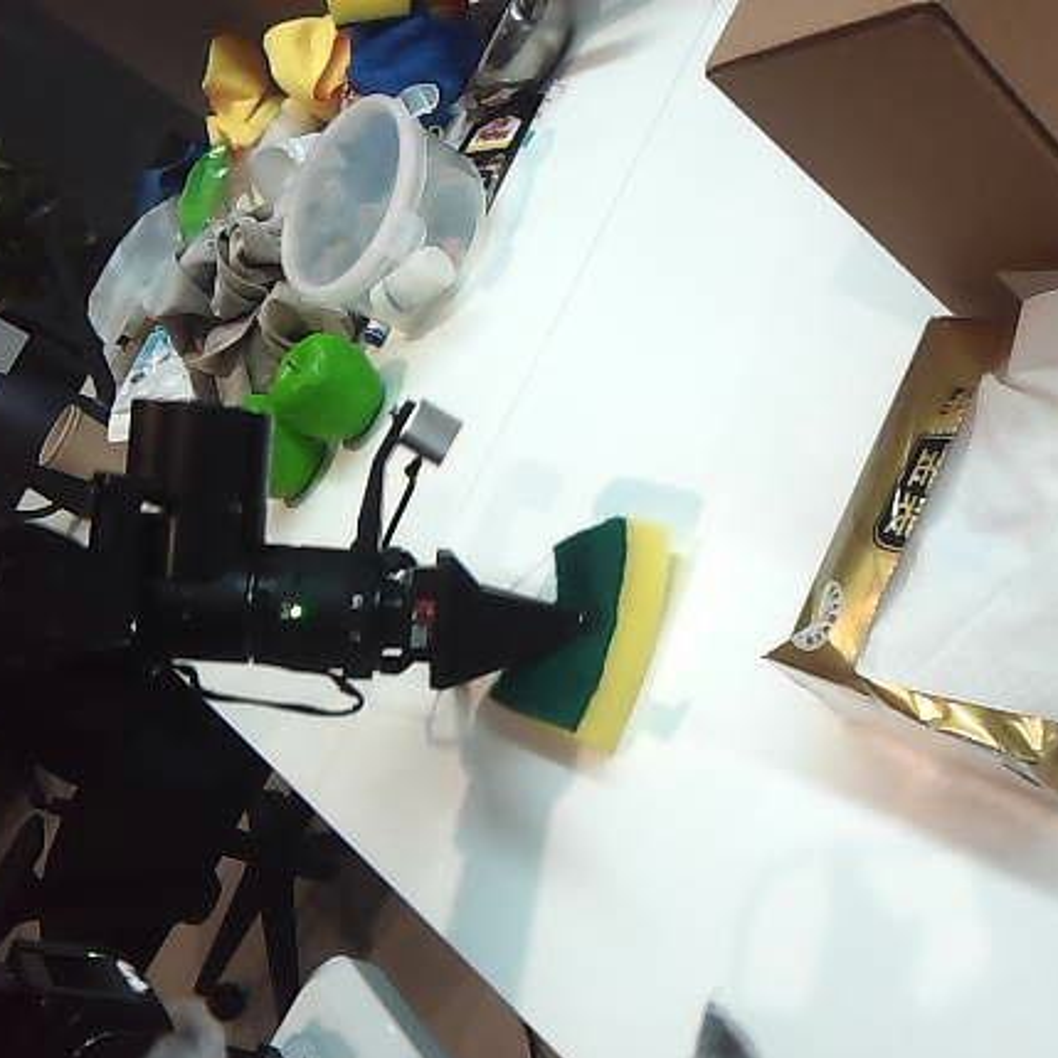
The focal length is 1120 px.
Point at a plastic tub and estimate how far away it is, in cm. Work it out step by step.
Position in the image: (400, 208)
Edge pixels: (346, 307), (416, 120)
Size in the image = sqrt((416 - 346)^2 + (307 - 120)^2) = 200 px
True size: about 14.5 cm
Depth = focal length * true size / size in the image = 1120 * 14.5 / 200 = 81.2 cm
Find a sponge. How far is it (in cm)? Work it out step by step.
Position in the image: (583, 689)
Edge pixels: (552, 723), (643, 520)
Size in the image = sqrt((643 - 552)^2 + (723 - 520)^2) = 222 px
True size: about 10.8 cm
Depth = focal length * true size / size in the image = 1120 * 10.8 / 222 = 54.5 cm
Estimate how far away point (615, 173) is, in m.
0.741
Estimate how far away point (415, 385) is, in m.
0.843
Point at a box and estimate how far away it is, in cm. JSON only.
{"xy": [997, 136], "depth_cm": 28.8}
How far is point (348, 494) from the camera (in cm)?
85.2
